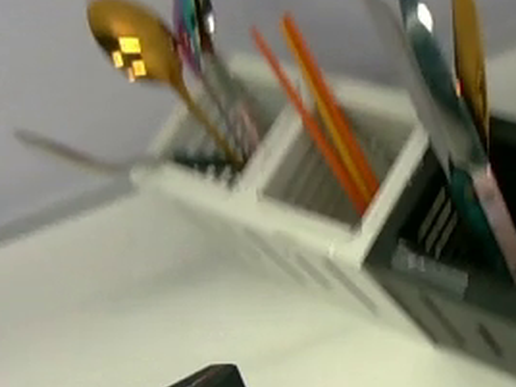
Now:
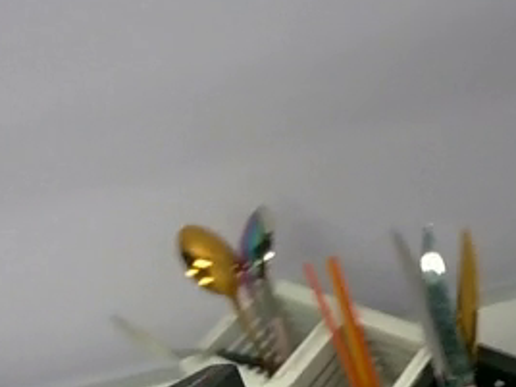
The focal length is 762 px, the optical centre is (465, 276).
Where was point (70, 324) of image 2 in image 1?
[15, 135]
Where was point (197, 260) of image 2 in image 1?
[120, 41]
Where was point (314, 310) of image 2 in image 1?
[278, 90]
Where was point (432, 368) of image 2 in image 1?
[434, 153]
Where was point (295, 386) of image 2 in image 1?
[269, 192]
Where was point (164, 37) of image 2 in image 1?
out of view
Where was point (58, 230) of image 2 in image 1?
out of view
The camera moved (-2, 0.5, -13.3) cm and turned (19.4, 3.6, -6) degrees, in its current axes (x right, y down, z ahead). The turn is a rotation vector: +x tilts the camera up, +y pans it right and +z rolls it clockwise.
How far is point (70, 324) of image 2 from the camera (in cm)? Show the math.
In image 1: (15, 135)
Lens distortion: too large to triangulate
Depth by eye ≈ 73.7 cm
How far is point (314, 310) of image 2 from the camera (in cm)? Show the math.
In image 1: (278, 90)
Lens distortion: small
With the camera's turn undone = (278, 90) rotated by (-19.4, -3.6, 6) degrees = (239, 330)
Shift in x = 239 - 314 = -75 px
Pixels from centre = 239 - 465 = -226 px
Depth = (focal length · move right - pixels from centre · move ahead) / shift = (762 · (-2) - (-226) · (-13.3)) / (-75) = (-1524 - 3005.8) / (-75) = -4529.8 / (-75) = 60.4 cm
